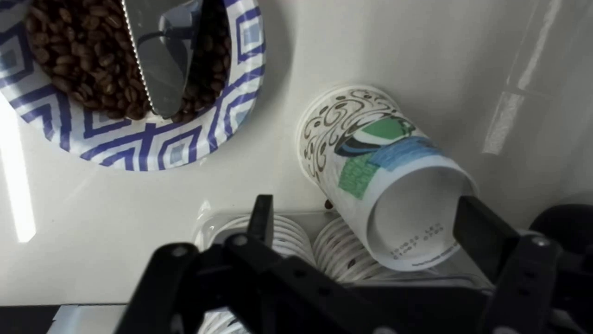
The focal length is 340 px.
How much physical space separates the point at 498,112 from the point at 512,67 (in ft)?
0.120

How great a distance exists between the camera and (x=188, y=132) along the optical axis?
22.5cm

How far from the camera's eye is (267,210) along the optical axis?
13.9cm

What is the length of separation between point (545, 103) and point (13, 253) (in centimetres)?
45.1

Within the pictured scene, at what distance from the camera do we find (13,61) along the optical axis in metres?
0.186

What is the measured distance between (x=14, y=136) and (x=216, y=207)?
14.3 centimetres

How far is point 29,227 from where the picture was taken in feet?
0.843

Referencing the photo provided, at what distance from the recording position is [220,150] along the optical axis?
25.7 centimetres

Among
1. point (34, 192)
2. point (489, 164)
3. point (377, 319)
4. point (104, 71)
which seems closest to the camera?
point (377, 319)

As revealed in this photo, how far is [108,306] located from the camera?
294mm

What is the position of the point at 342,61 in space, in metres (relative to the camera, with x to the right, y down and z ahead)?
(0.031, -0.077, 0.247)

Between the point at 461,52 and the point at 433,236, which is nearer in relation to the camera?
the point at 433,236

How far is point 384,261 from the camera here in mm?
174

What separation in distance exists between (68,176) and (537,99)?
0.378 meters

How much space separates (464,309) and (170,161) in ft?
0.606

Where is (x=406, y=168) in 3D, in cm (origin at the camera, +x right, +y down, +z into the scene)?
(4.9, 0.0, 15.5)

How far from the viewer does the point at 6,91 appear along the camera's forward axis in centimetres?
18.6

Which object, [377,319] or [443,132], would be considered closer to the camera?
[377,319]

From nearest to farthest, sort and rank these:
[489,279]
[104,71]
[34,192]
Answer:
[489,279]
[104,71]
[34,192]

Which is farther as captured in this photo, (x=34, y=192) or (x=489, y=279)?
(x=34, y=192)

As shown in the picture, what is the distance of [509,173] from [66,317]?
1.333 ft

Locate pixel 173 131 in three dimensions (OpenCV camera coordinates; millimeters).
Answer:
(-85, -25, 230)

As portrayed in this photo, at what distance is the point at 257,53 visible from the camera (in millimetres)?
200
